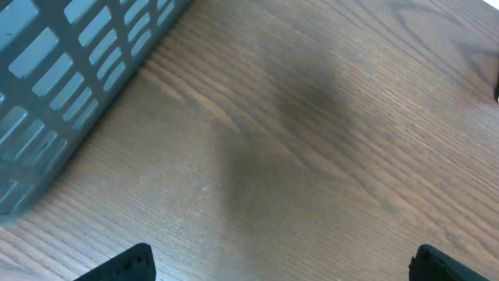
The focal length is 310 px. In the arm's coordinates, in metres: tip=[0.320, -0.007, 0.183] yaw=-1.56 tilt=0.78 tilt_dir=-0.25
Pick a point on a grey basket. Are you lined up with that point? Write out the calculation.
Grey basket: pixel (66, 32)
Spot straight below the gripper: (223, 251)
Error right in the picture ~ -0.097 m
Error up in the picture ~ 0.107 m
Picture right, in the arm's axes = (cos(yaw), sin(yaw)) = (cos(-1.56), sin(-1.56)) = (0.011, -1.000)
Picture up, in the arm's axes = (-sin(yaw), cos(yaw)) = (1.000, 0.011)
Move = error right * picture right + error up * picture up = -0.097 * (0.011, -1.000) + 0.107 * (1.000, 0.011) = (0.106, 0.098) m
New position = tip + move = (0.320, -0.007) + (0.106, 0.098) = (0.426, 0.091) m
Distance to move = sqrt(0.106**2 + 0.098**2) = 0.144 m
Lined up (within 0.02 m)? 0.144 >= 0.02, so no
